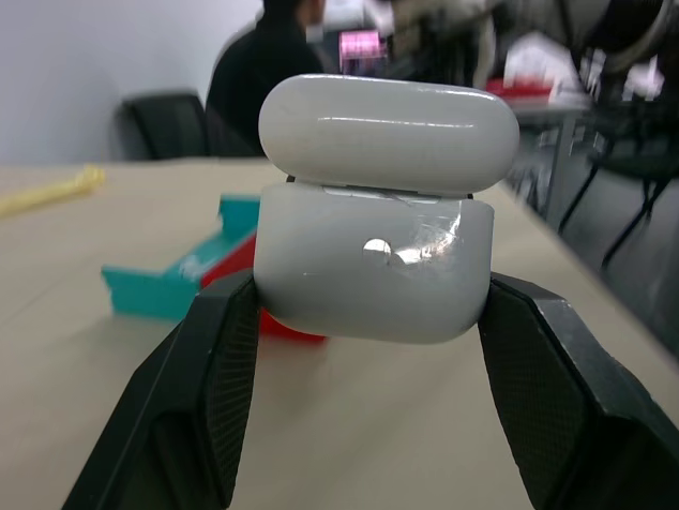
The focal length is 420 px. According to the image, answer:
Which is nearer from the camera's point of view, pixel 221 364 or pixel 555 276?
pixel 221 364

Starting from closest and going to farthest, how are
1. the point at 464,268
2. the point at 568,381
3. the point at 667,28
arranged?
1. the point at 568,381
2. the point at 464,268
3. the point at 667,28

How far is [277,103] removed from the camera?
86 millimetres

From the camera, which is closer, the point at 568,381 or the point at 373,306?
the point at 568,381

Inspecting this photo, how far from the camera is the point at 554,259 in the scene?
13.94 inches

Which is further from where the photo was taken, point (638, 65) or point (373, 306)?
point (638, 65)

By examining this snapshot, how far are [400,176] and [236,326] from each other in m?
0.04

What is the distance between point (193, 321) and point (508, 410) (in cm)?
6.0

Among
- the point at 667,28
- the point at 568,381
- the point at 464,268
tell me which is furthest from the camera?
the point at 667,28

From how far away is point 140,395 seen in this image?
0.202 ft

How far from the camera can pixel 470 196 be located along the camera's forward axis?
0.307 feet

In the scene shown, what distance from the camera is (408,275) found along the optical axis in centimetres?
8.5

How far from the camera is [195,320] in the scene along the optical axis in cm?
7.2

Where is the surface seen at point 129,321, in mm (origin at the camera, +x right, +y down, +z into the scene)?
(-137, 44, 274)

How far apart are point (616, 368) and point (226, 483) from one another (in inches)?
2.50

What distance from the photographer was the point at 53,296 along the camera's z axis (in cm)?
30.6

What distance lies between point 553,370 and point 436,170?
4.2 cm

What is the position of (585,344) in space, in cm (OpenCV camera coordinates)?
(3.8, 1.4, 6.5)

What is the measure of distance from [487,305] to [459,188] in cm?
2.6

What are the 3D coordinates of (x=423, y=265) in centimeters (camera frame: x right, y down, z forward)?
(1.7, 0.2, 8.5)

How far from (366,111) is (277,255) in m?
0.03

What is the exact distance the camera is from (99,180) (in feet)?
1.96

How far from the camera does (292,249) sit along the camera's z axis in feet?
0.29
